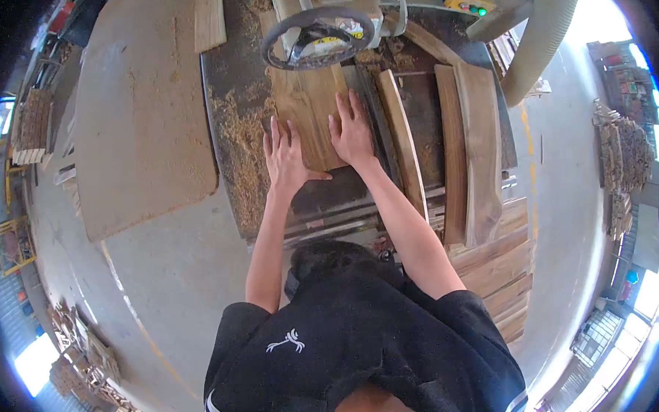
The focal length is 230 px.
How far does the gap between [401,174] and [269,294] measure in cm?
40.0

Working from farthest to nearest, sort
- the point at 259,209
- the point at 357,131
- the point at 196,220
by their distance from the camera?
the point at 196,220 > the point at 259,209 > the point at 357,131

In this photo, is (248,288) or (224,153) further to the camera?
(224,153)

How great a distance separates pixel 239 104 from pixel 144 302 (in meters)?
2.523

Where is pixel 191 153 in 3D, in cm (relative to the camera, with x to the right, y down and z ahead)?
(-38.0, -15.0, 53.2)

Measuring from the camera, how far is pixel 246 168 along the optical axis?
53.1 cm

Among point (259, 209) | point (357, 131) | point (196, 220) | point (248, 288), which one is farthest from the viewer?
point (196, 220)

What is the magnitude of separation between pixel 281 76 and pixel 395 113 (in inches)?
11.37

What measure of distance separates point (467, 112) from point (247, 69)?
22.96 inches

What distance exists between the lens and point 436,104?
1.750 ft

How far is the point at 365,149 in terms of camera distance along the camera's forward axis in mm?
477

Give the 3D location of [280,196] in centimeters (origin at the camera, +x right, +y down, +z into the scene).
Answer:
(-10.1, -1.9, 46.0)

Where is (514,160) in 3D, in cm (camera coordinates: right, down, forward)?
(64.2, -16.5, 57.8)

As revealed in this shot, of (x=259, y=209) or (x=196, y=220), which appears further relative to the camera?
(x=196, y=220)

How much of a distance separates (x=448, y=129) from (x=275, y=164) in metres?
0.446

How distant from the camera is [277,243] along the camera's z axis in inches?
17.75

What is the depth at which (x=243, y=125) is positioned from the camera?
514 millimetres

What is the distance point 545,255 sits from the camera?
1.566 meters

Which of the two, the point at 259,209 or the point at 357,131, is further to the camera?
the point at 259,209

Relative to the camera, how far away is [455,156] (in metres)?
0.527

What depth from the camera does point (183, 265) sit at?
166.5cm

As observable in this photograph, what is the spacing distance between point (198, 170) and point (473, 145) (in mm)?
733

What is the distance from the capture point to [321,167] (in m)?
0.524
